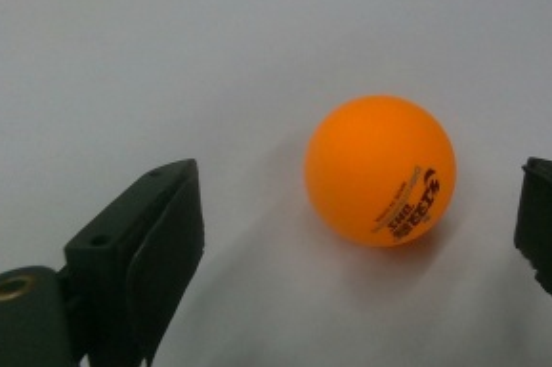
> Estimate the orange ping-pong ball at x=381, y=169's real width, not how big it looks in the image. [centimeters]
About 3.7 cm.
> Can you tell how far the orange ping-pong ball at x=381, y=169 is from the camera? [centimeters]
Around 9.4 cm.
